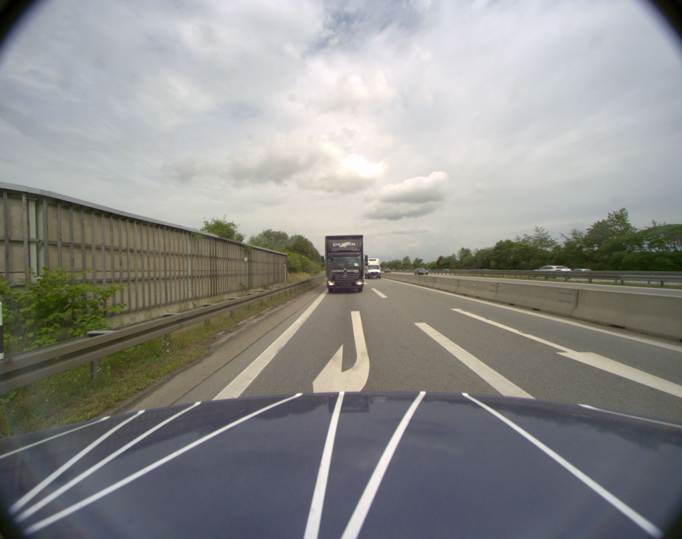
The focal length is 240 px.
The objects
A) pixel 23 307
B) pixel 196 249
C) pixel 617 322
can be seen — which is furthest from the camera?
pixel 196 249

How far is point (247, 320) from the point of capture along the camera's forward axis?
7746 millimetres

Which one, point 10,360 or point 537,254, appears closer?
point 10,360

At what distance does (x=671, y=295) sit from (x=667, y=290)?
118 inches

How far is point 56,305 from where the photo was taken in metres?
4.00

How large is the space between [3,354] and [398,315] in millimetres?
8496

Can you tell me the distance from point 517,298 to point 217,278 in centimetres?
1188

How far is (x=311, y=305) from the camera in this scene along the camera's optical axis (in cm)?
1105

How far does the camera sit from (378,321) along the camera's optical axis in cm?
750

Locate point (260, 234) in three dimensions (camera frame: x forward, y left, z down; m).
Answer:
(44.94, 15.40, -6.97)

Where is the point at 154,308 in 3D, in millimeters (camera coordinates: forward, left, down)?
(6864, 5380, 1039)

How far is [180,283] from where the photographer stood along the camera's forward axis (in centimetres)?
799

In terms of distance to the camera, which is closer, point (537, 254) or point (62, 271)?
point (62, 271)

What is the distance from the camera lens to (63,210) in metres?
4.71

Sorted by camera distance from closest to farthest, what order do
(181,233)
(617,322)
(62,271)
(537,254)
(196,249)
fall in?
(62,271) → (617,322) → (181,233) → (196,249) → (537,254)

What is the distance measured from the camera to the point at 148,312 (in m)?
6.60

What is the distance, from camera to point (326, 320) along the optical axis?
25.6ft

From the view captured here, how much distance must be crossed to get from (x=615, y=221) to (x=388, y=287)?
52408 mm

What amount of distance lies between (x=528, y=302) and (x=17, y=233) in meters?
12.9

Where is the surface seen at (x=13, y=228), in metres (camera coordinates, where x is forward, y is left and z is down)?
(4.07, 5.59, -0.75)

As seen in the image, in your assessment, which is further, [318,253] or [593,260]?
[318,253]

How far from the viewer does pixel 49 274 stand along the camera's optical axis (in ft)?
14.7

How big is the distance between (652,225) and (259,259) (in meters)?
66.3
